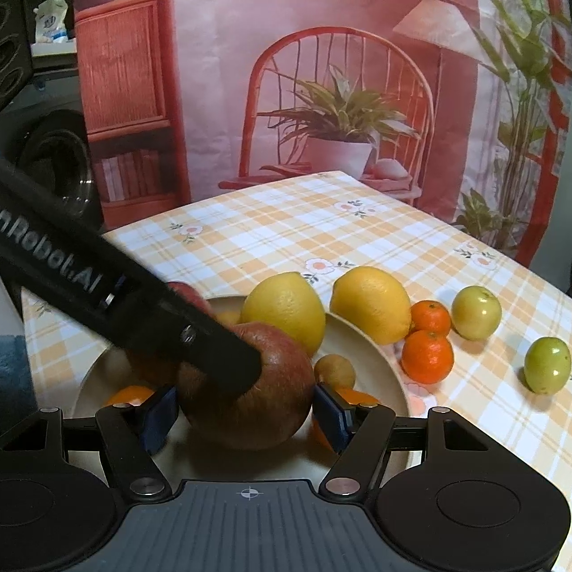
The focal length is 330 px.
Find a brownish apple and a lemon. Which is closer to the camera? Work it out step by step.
Brownish apple: at (257, 420), depth ~ 12.2 cm
Lemon: at (284, 300), depth ~ 19.7 cm
Compare the depths: 12.2 < 19.7
Closer to the camera: brownish apple
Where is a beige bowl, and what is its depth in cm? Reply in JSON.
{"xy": [188, 456], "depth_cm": 17.5}
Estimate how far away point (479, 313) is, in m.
0.218
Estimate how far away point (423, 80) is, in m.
0.492
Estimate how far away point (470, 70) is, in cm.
45.3
